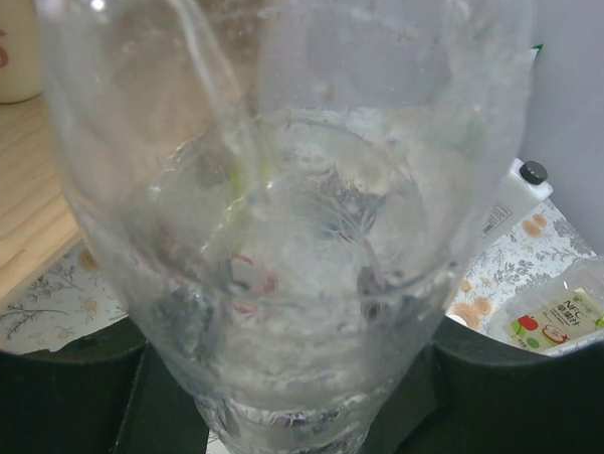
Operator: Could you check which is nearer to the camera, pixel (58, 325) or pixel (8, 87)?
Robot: pixel (8, 87)
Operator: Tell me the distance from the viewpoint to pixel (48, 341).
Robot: 436 millimeters
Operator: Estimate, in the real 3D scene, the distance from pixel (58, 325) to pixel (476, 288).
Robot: 594 millimeters
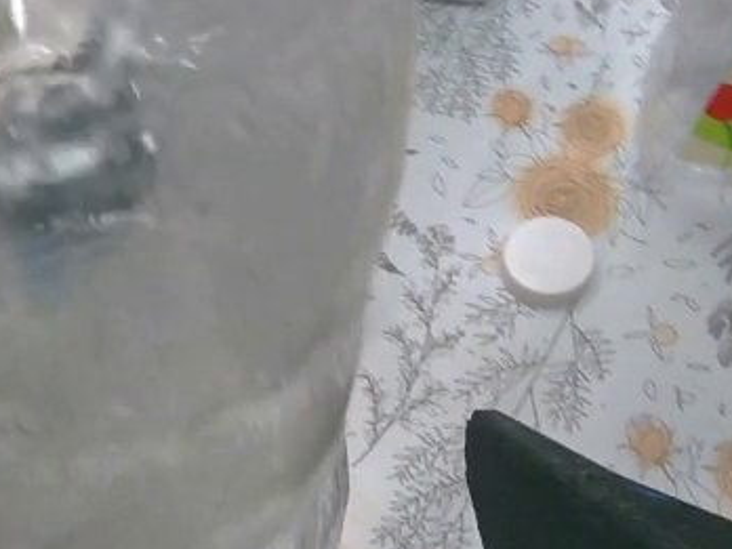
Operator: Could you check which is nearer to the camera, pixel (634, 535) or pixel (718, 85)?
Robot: pixel (634, 535)
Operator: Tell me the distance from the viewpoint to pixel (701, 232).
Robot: 392 millimeters
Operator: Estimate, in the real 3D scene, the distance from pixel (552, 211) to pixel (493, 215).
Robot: 26 millimeters
